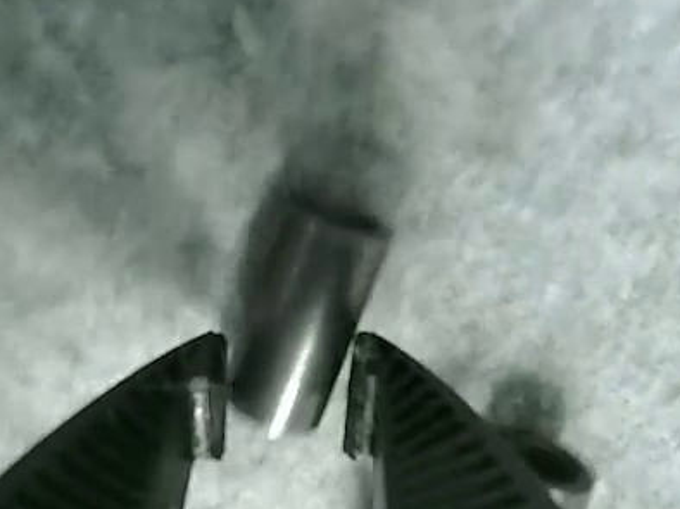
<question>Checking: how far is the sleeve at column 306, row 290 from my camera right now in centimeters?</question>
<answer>12.0 cm</answer>
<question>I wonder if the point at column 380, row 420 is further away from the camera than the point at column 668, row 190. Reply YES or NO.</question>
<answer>NO</answer>
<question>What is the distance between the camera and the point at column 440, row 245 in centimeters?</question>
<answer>13.6 cm</answer>
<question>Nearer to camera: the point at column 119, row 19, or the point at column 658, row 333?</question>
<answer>the point at column 119, row 19</answer>
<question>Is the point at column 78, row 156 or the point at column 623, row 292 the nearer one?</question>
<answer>the point at column 78, row 156</answer>
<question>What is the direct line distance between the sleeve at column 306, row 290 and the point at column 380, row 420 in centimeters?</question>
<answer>2.3 cm</answer>
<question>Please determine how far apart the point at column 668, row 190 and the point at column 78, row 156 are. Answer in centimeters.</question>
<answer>10.0 cm</answer>
